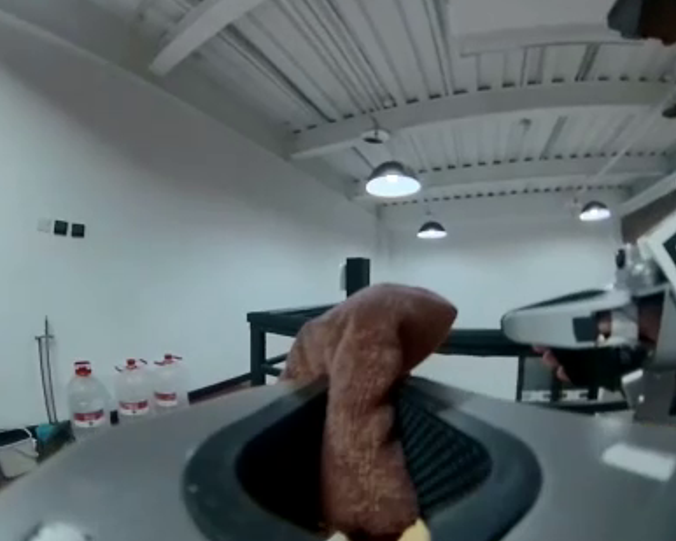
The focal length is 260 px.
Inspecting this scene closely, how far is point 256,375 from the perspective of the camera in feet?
3.420

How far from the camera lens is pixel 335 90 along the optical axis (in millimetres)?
2156

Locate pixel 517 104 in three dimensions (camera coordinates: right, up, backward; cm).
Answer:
(159.5, 146.0, -180.0)

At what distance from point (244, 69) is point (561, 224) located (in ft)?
20.205

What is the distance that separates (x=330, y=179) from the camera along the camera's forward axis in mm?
3864

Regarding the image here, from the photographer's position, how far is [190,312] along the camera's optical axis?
199.2 cm

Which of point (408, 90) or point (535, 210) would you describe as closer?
point (408, 90)

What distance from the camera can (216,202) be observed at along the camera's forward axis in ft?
7.145

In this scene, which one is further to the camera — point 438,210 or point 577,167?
point 438,210

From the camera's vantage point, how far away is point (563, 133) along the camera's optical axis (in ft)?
8.094

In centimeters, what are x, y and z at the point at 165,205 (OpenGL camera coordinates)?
(-131.3, 47.4, -177.6)

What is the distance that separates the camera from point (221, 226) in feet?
7.395

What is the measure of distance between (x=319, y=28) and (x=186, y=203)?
1676mm

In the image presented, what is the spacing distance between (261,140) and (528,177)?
150.97 inches

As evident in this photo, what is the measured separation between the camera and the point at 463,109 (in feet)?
6.659

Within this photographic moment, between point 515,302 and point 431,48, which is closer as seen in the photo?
point 431,48

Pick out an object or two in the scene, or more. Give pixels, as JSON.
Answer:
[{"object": "cloth", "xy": [365, 391]}]

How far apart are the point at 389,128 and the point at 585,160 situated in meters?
3.389
